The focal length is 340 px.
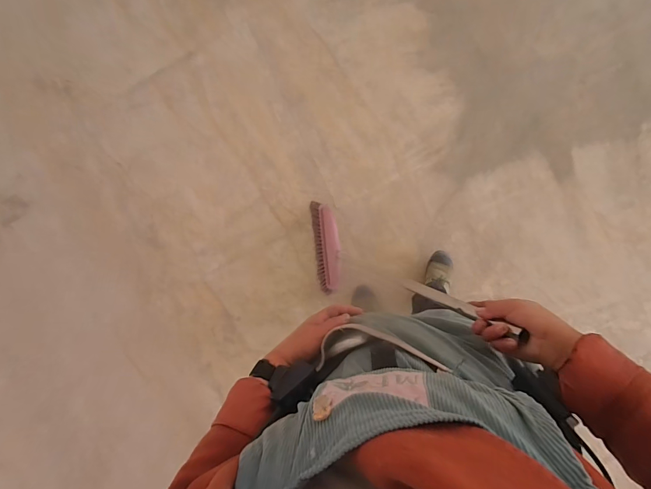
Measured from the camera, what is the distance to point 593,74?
1.158 m

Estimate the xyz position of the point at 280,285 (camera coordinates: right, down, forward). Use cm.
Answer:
(-17.3, 15.8, 132.2)

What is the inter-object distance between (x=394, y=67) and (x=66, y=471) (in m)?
2.053

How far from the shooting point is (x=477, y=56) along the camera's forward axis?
1.204 meters

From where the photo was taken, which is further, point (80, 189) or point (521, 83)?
point (80, 189)

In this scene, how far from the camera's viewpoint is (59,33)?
1.364 meters

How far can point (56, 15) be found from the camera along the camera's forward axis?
1.356 m

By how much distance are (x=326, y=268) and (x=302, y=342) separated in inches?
26.82

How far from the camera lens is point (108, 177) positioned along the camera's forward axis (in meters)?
1.353

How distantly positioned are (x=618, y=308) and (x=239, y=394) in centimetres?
135.8

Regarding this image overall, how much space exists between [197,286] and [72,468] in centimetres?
93.0

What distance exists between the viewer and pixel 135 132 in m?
1.355

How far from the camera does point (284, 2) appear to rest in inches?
49.42

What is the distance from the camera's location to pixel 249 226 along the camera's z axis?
4.270 ft

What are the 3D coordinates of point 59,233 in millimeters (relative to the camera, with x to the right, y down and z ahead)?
(-1080, -44, 1394)

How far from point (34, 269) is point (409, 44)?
172.5cm

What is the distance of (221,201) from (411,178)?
27.94 inches

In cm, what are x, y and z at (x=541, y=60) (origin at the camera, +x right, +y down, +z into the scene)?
(73.7, -62.8, 117.2)

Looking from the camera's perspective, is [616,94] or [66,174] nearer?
[616,94]

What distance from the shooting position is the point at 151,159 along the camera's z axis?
1336 millimetres

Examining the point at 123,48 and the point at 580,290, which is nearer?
the point at 580,290
